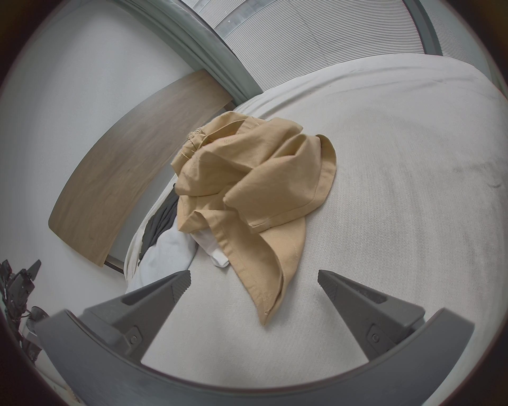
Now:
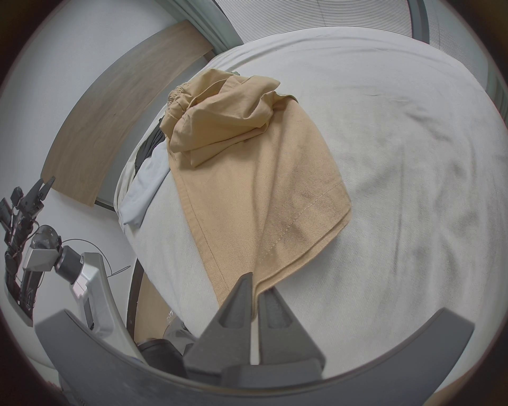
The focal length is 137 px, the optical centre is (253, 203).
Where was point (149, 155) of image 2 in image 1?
[154, 243]
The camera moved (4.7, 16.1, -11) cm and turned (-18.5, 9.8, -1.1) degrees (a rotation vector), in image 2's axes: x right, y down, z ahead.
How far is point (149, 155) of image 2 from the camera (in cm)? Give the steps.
In image 1: (154, 243)
Lens distortion: too large to triangulate
Depth by eye ≈ 36.9 cm
